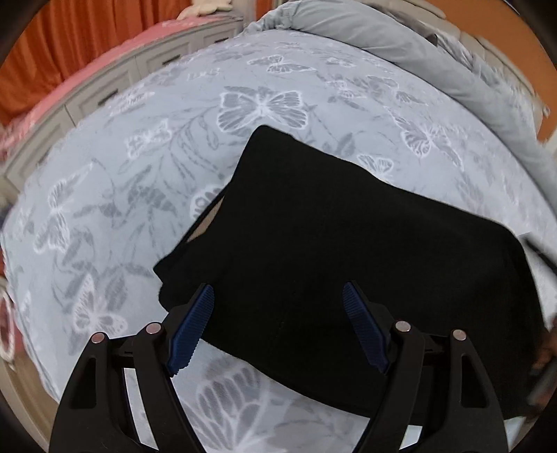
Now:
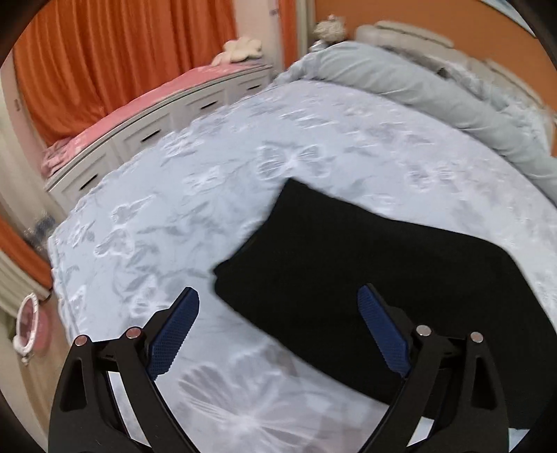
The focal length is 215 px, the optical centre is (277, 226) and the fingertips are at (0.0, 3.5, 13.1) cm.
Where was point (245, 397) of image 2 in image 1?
[221, 432]
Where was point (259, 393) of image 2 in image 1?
[236, 426]
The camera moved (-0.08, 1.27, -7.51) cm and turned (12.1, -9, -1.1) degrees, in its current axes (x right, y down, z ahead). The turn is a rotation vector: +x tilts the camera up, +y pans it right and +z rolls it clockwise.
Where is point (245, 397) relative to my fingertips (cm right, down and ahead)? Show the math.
In image 1: (221, 432)
Lens distortion: too large to triangulate
Depth by eye ≈ 14.4 cm
Right of the camera ≈ -2.8 cm
Down from the camera ≈ 15.2 cm
From the fingertips = (right, down, depth) - fingertips = (-2.8, 15.2, 14.4) - (0.0, 3.5, 13.1) = (-2.8, 11.7, 1.3) cm
Between the fingers? no
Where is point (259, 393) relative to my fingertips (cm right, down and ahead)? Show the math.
In image 1: (236, 426)
Lens distortion: too large to triangulate
Depth by eye ≈ 14.7 cm
Right of the camera ≈ -1.5 cm
Down from the camera ≈ 14.8 cm
From the fingertips = (right, down, depth) - fingertips = (-1.5, 14.8, 14.7) - (0.0, 3.5, 13.1) = (-1.5, 11.3, 1.6) cm
Between the fingers? no
